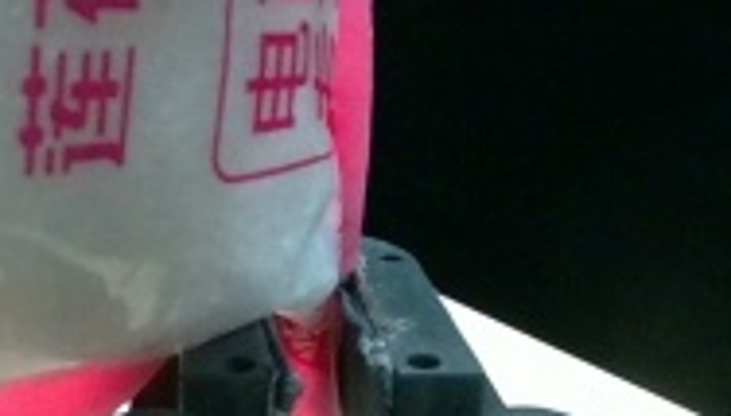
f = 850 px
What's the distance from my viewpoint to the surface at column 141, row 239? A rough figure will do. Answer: 75 mm
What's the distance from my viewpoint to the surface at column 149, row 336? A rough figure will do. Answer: 80 mm
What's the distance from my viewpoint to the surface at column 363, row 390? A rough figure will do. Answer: 86 mm
